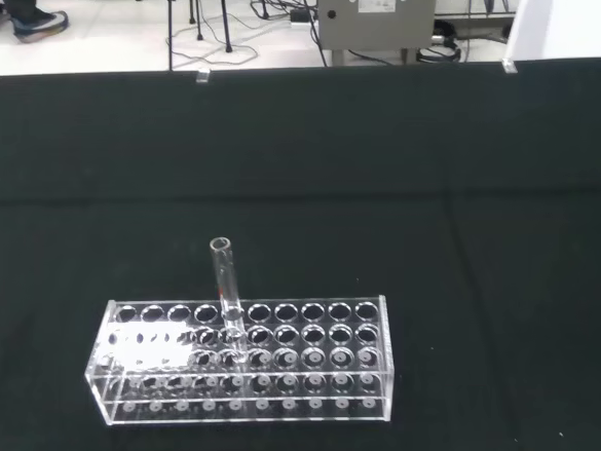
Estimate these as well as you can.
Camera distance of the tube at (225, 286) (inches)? Close to 20.8 in.
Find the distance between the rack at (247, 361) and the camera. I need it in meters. It's roughly 0.555 m from the lens.
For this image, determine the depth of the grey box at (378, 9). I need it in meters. 2.199 m or so.
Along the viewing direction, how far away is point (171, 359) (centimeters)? About 55.9 cm.
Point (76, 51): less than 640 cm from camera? yes
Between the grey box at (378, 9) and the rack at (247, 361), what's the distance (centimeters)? They're about 189.1 cm apart.
